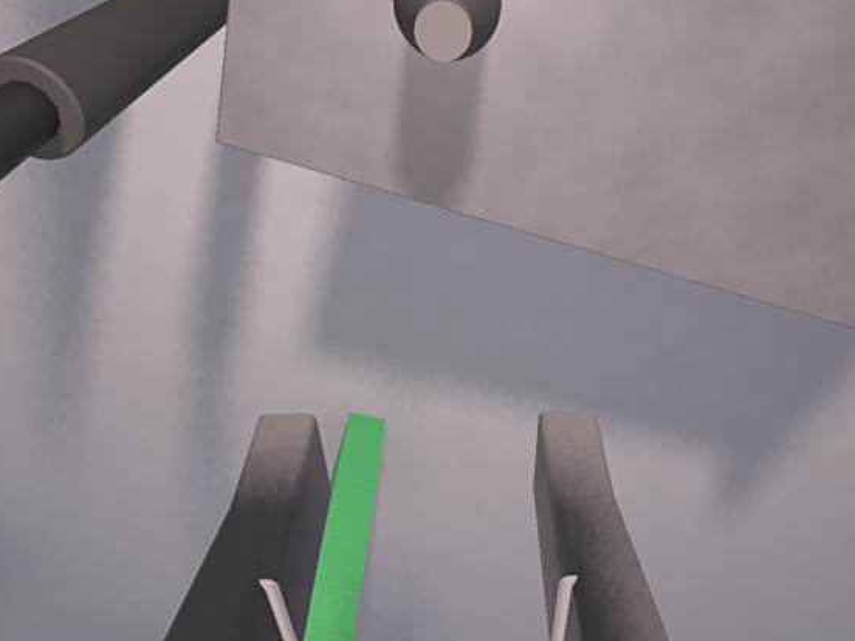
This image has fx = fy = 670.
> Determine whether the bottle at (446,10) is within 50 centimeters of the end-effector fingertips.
Yes
